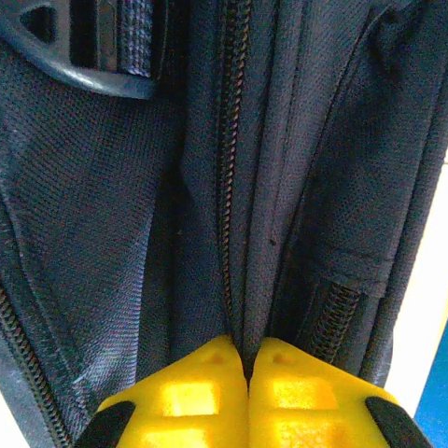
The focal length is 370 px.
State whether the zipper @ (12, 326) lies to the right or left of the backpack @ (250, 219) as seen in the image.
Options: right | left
left
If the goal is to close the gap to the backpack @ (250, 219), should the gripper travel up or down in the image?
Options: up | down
up
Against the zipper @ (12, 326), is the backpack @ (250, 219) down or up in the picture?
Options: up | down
up
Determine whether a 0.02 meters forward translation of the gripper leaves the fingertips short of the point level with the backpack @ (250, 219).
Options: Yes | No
No
